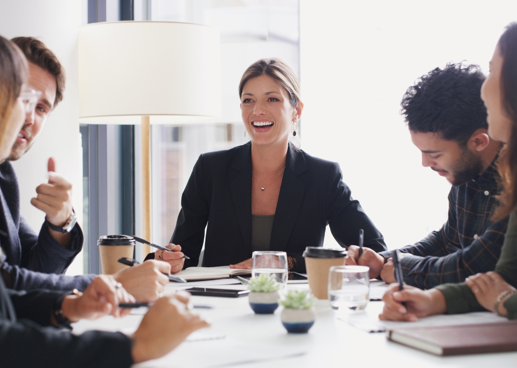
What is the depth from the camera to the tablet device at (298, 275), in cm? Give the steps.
Opposite edges: (288, 276), (307, 277)
True size across the line of sight ~ 6.7 cm
Size in pixels = sqrt((307 - 288)**2 + (277 - 276)**2) = 19 px
Focal length ~ 510 px
Distance = focal length * true size / size in pixels = 510 * 6.7 / 19 = 179.8 cm
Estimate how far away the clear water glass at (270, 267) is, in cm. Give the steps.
Opposite edges: (281, 251), (281, 288)
True size across the line of sight ~ 10.3 cm
Size in pixels = 288 - 251 = 37 px
Distance = focal length * true size / size in pixels = 510 * 10.3 / 37 = 142.0 cm
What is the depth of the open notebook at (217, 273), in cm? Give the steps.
Opposite edges: (175, 274), (251, 272)
True size across the line of sight ~ 26.4 cm
Size in pixels = sqrt((251 - 175)**2 + (274 - 272)**2) = 76 px
Distance = focal length * true size / size in pixels = 510 * 26.4 / 76 = 177.2 cm
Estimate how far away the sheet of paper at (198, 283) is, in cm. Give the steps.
Opposite edges: (166, 285), (239, 281)
True size across the line of sight ~ 23.3 cm
Size in pixels = sqrt((239 - 166)**2 + (285 - 281)**2) = 73 px
Distance = focal length * true size / size in pixels = 510 * 23.3 / 73 = 162.8 cm
